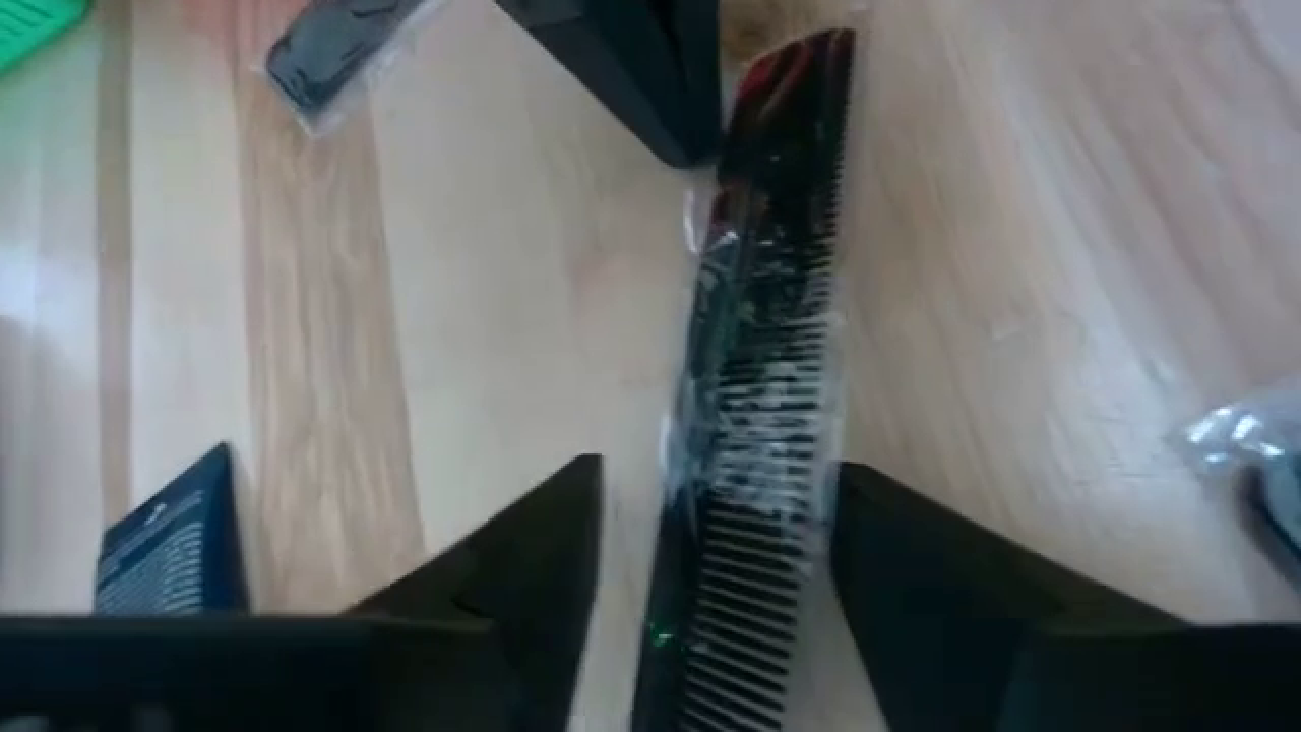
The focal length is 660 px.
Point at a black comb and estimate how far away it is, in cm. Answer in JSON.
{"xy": [753, 430], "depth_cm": 11.3}
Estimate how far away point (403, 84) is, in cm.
16.5
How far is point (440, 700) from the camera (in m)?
0.045
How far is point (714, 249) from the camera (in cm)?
12.3
